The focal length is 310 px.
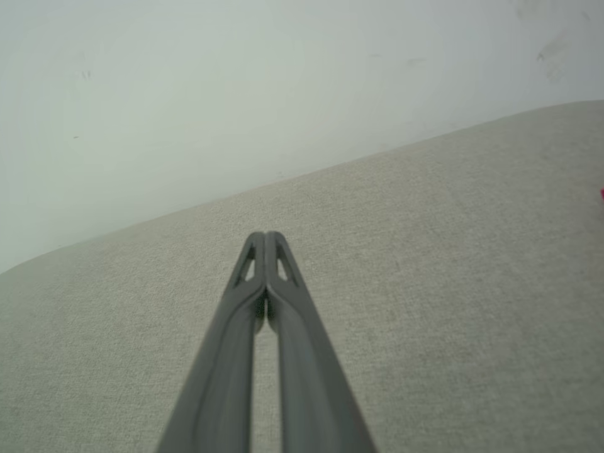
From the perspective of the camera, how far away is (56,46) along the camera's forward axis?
1.586ft

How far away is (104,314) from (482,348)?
1.065 feet

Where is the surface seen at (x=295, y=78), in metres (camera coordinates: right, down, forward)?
(-0.012, -0.252, 0.524)

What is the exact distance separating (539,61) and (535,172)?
0.359 metres

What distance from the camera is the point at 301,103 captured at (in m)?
0.547

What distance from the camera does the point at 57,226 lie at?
2.306 feet

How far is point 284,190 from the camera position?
1.367ft

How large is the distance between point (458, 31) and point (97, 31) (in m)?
0.587

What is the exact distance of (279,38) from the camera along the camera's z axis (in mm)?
491

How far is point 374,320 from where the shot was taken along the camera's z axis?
21.0cm

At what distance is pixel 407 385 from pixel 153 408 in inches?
6.48

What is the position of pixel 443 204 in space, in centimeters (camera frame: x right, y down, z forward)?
(12.3, -1.9, 28.7)

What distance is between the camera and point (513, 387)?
0.163 m

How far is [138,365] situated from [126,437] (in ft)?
0.172

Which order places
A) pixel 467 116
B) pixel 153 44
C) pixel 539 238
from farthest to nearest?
pixel 467 116, pixel 153 44, pixel 539 238

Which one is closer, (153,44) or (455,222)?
(455,222)

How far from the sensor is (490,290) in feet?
0.679

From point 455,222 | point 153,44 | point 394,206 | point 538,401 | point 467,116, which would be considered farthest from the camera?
point 467,116

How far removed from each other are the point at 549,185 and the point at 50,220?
931 millimetres

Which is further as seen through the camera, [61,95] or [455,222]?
[61,95]

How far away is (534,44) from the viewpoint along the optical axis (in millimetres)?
505

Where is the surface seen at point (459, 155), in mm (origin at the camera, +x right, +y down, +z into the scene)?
(169, -77, 354)

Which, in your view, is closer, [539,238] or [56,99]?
[539,238]
